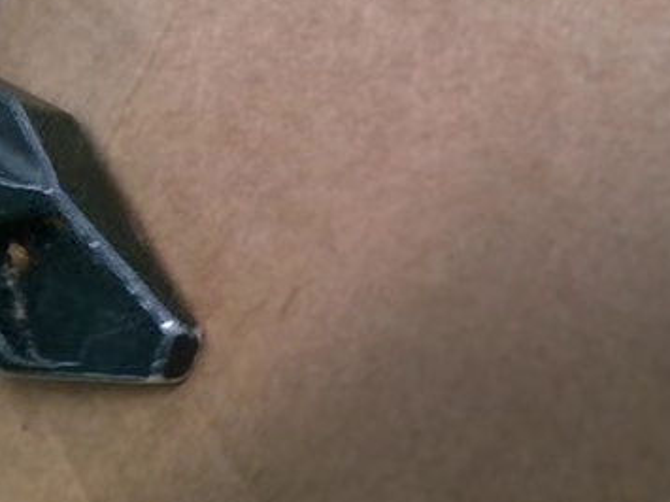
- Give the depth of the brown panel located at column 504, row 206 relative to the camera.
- 4.9cm
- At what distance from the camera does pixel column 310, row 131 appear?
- 6.2cm
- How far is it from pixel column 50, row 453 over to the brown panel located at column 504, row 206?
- 5.5cm
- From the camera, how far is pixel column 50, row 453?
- 7.8cm
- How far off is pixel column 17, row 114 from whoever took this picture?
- 7.7cm
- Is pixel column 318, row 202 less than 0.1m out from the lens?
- Yep
